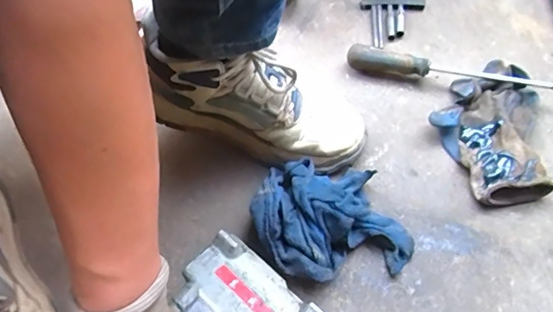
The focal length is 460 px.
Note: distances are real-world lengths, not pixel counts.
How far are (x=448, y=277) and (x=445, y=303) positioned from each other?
0.088 feet

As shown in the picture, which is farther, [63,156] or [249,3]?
[249,3]

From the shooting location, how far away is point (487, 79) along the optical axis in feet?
1.812

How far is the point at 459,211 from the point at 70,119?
0.410m

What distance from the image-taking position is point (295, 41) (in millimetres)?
648

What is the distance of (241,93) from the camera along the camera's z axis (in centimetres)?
46.7

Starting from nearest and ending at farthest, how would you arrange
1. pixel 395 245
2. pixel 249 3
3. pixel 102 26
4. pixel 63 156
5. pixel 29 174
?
1. pixel 102 26
2. pixel 63 156
3. pixel 249 3
4. pixel 395 245
5. pixel 29 174

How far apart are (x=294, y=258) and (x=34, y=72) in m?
0.300

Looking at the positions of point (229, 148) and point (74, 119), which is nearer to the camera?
point (74, 119)

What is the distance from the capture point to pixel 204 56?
41.1 centimetres

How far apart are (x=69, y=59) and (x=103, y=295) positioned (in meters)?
0.148

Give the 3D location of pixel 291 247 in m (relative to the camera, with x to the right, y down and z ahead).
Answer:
(0.014, 0.090, 0.450)

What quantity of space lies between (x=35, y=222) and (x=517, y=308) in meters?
0.523

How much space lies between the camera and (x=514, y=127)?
0.522m

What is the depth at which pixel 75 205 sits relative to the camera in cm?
25.6

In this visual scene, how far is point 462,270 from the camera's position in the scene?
0.463 meters

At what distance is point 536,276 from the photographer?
452mm

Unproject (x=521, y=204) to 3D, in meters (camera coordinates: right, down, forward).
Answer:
(0.262, 0.052, 0.488)

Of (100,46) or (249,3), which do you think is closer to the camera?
(100,46)

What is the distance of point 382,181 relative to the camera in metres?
0.523

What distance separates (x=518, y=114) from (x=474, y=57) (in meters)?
0.111

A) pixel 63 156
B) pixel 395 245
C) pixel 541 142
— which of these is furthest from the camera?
pixel 541 142

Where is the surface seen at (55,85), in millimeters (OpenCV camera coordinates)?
(-105, -33, 217)
